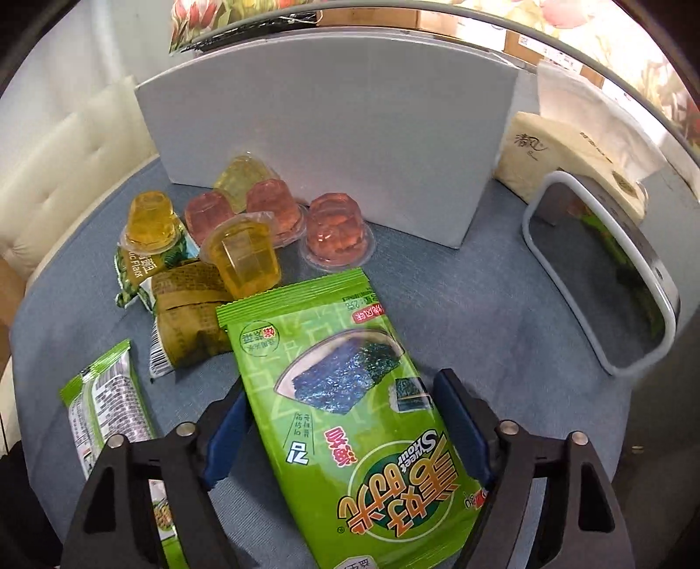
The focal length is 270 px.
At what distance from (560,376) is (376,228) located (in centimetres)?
15.1

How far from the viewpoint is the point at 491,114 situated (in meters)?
0.08

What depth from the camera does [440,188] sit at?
0.427 feet

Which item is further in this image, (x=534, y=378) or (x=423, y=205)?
(x=423, y=205)

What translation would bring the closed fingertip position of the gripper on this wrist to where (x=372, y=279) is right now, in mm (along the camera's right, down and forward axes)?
(15, -49, 23)

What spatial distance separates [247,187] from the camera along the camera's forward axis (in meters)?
0.16

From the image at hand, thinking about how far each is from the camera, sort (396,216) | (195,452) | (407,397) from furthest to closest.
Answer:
(396,216) → (407,397) → (195,452)

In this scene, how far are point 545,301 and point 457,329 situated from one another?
2.91 inches

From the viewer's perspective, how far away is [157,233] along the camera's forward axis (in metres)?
0.14

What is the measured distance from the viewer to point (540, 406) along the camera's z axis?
10.9 cm

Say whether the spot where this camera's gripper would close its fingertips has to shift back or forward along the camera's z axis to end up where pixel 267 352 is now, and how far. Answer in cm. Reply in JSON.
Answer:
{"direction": "back", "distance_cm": 2.2}

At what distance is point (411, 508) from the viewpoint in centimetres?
7.6

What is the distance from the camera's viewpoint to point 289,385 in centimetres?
10.1

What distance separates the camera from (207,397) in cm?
11.8

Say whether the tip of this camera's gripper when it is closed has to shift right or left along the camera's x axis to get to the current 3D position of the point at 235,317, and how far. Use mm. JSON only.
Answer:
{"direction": "left", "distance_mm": 51}

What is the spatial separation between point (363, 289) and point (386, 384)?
46mm

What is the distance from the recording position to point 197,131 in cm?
15.3

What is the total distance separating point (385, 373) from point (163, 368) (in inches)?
4.16

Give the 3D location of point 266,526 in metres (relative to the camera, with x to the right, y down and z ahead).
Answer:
(-0.036, 0.101, 0.086)

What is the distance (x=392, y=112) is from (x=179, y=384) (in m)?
0.18

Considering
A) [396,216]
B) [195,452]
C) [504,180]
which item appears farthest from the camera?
[504,180]

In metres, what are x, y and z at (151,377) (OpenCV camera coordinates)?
(-0.112, 0.044, 0.122)

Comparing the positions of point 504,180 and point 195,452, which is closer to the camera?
point 195,452

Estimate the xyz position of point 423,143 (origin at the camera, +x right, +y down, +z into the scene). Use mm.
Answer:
(39, -79, 113)

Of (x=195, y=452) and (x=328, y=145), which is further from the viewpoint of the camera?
(x=328, y=145)

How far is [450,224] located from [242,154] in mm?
150

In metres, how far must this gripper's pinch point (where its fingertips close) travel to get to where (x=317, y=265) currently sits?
0.07
